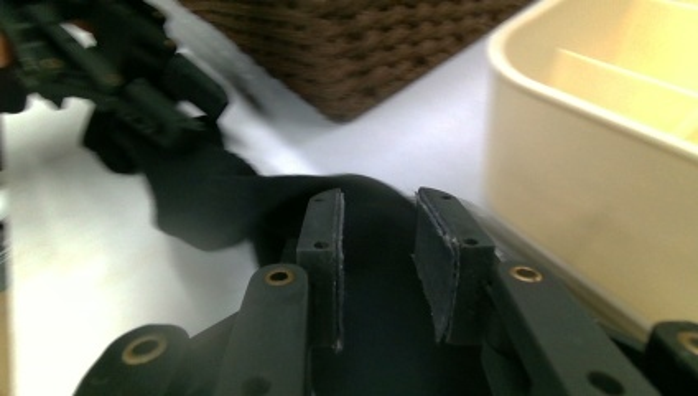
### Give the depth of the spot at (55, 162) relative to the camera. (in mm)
Maybe 245 mm.

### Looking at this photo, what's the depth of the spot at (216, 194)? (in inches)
Roughly 6.7 in.

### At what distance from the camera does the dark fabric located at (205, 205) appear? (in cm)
Looks like 17.2 cm.

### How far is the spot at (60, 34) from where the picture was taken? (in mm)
164 mm, roughly.

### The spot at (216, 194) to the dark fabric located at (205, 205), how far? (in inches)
0.3 in or so.

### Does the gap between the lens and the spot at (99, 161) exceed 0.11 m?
Yes

